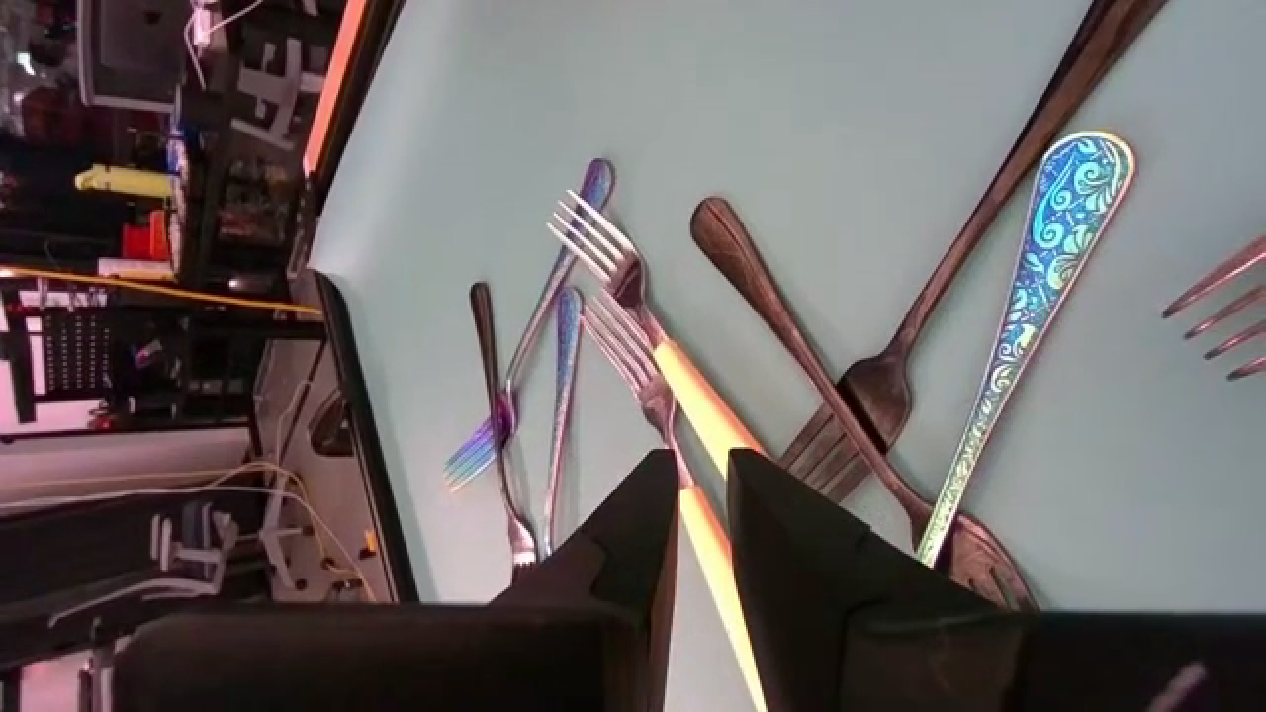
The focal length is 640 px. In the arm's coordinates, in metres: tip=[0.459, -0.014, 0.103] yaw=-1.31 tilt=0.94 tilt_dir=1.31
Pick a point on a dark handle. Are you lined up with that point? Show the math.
Dark handle: at (1061, 97)
Spot straight below the gripper: (967, 447)
Gap right in the image ≈ 0.028 m
Gap up in the image ≈ 0.089 m
Image right, in the arm's axes = (cos(yaw), sin(yaw)) = (cos(-1.31), sin(-1.31)) = (0.258, -0.966)
Image up, in the arm's axes = (-sin(yaw), cos(yaw)) = (0.966, 0.258)
Move = gap right × image right + gap up × image up = 0.028 × (0.258, -0.966) + 0.089 × (0.966, 0.258) = (0.093, -0.004) m
Target = tip + move = (0.459, -0.014) + (0.093, -0.004) = (0.552, -0.018) m
Distance to move = √(0.093² + (-0.004)²) = 0.093 m
Lined up (within 0.02 m)? 0.093 ≥ 0.02, so no
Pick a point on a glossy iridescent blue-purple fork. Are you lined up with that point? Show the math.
Glossy iridescent blue-purple fork: at (467, 463)
Spot straight below the gripper: (967, 447)
Gap right in the image ≈ -0.292 m
Gap up in the image ≈ -0.024 m
Image right, in the arm's axes = (cos(yaw), sin(yaw)) = (cos(-1.31), sin(-1.31)) = (0.258, -0.966)
Image up, in the arm's axes = (-sin(yaw), cos(yaw)) = (0.966, 0.258)
Move = gap right × image right + gap up × image up = -0.292 × (0.258, -0.966) + (-0.024) × (0.966, 0.258) = (-0.099, 0.276) m
Target = tip + move = (0.459, -0.014) + (-0.099, 0.276) = (0.360, 0.262) m
Distance to move = √((-0.099)² + 0.276²) = 0.293 m
Lined up (within 0.02 m)? 0.293 ≥ 0.02, so no
